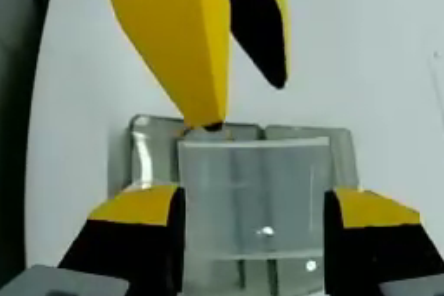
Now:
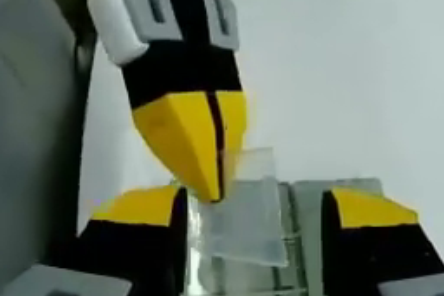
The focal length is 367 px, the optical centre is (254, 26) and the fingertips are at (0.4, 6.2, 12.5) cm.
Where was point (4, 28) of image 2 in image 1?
out of view
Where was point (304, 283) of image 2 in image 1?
[272, 240]
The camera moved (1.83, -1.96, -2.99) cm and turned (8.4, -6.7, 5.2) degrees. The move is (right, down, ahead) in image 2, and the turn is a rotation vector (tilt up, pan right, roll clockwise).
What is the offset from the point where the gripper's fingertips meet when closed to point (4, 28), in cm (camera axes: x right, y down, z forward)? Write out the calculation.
Match in image 1: out of view, so can't triangulate
Depth by eye ≈ 24.6 cm
Right of the camera ≈ -20.1 cm
Down from the camera ≈ 0.1 cm
From the fingertips = (right, down, depth) - fingertips = (-20.1, 0.1, 24.6) - (0.4, 6.2, 12.5) = (-20.5, -6.1, 12.1) cm
Between the fingers? no
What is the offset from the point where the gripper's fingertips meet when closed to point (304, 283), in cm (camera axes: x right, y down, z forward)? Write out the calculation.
Match in image 1: (272, 240)
Lens distortion: too large to triangulate
Depth by eye ≈ 27.0 cm
Right of the camera ≈ 4.5 cm
Down from the camera ≈ 23.1 cm
From the fingertips = (right, down, depth) - fingertips = (4.5, 23.1, 27.0) - (0.4, 6.2, 12.5) = (4.1, 16.9, 14.5) cm
Between the fingers? no
